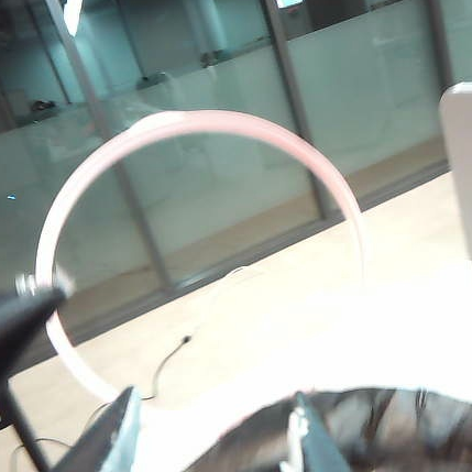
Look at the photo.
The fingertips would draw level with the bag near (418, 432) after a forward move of 108 millimetres.
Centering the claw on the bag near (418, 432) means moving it 93 millimetres to the right and 166 millimetres down.
